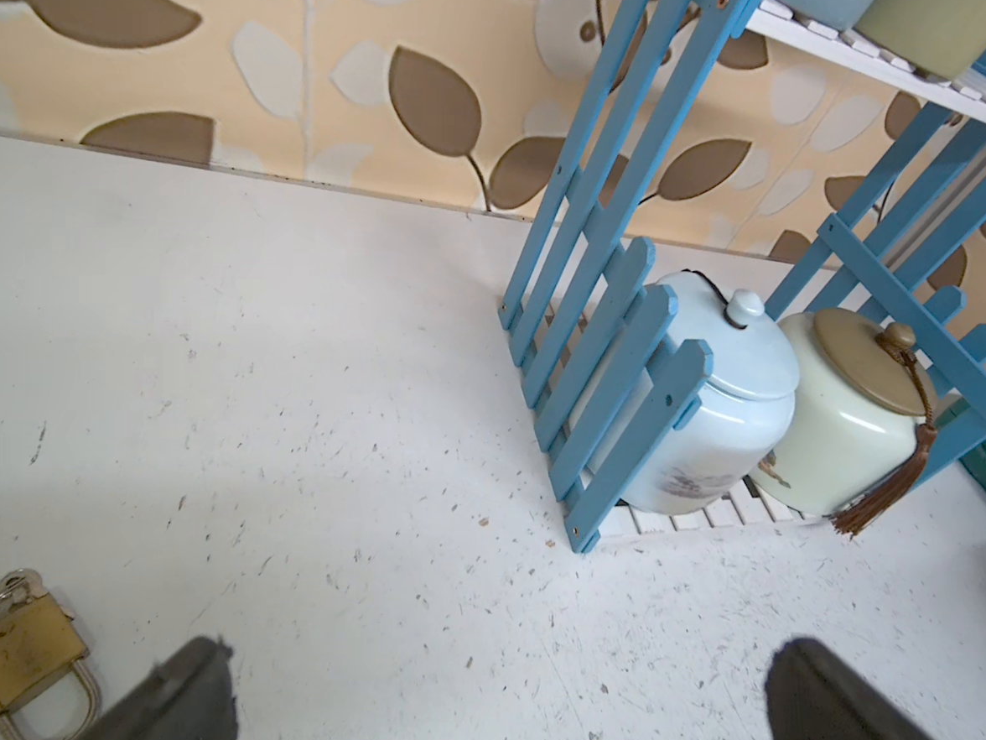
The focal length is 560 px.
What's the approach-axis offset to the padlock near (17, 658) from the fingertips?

Around 85 millimeters to go.

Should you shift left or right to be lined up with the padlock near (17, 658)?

The answer is left.

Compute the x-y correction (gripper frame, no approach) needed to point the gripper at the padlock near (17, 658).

You'd move 195 millimeters left and 116 millimeters down.

